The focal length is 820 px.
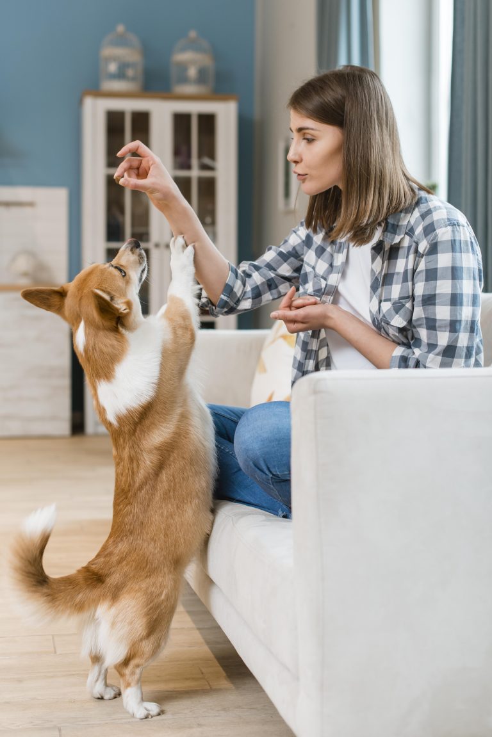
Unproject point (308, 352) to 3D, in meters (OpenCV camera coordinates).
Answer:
(0.12, -0.03, 1.58)

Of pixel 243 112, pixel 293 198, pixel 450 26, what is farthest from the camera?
pixel 243 112

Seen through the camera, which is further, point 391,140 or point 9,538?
point 9,538

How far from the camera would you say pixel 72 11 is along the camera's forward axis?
4.78 metres

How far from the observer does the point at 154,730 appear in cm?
131

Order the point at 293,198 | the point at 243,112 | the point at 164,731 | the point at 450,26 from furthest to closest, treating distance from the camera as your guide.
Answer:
the point at 243,112, the point at 293,198, the point at 450,26, the point at 164,731

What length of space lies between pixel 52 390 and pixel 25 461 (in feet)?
2.58

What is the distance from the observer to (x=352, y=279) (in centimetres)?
154

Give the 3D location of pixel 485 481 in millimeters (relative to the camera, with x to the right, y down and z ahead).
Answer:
(303, 143, 1037)

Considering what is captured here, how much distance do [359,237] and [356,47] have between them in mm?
2215

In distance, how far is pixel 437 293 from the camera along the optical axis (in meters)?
1.30

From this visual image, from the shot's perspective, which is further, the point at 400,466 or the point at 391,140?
the point at 391,140

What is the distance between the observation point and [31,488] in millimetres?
3137

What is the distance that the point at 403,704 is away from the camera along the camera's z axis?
1.02 metres

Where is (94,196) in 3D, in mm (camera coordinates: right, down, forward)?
(-828, -938, 4477)

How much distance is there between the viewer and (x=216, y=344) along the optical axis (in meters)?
2.42

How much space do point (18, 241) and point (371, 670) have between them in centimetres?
424

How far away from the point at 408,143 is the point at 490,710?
2.44 meters

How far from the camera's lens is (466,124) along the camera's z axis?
93.4 inches

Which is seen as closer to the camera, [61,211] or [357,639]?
[357,639]

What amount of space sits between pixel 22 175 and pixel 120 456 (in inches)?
148

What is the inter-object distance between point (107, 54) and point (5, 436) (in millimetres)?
2183

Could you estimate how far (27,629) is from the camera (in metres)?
1.77
